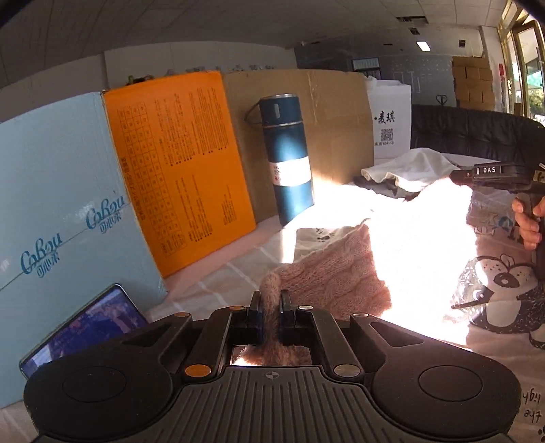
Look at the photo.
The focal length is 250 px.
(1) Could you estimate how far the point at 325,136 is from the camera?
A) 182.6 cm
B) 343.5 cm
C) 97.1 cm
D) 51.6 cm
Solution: D
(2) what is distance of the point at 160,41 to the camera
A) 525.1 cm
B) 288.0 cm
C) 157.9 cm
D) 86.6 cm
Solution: B
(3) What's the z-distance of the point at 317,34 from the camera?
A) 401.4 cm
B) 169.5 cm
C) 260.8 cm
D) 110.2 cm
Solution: A
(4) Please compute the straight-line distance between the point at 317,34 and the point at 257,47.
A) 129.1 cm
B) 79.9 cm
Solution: A
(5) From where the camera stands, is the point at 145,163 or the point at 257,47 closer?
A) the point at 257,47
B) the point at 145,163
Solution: B
